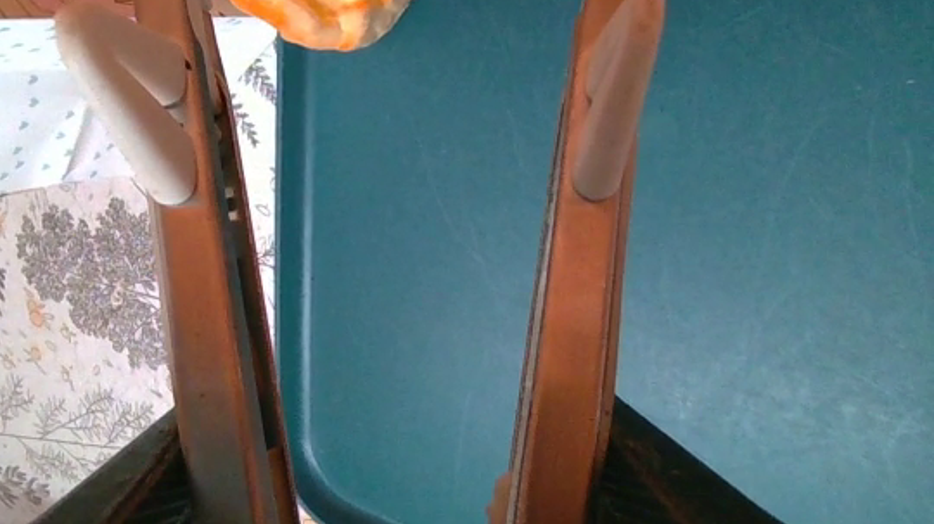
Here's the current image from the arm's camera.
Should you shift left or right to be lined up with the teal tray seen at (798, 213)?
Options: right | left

right

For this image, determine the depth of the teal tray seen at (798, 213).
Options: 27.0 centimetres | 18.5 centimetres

18.5 centimetres

